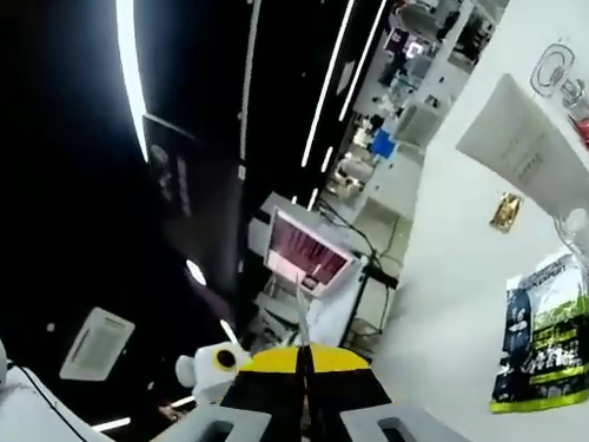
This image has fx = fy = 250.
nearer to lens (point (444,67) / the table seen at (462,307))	table seen at (462,307)
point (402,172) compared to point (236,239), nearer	point (236,239)
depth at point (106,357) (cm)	192.7
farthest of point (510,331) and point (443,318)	point (443,318)
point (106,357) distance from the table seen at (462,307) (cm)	324.9
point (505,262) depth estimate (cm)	24.2
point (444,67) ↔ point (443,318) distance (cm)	224.7
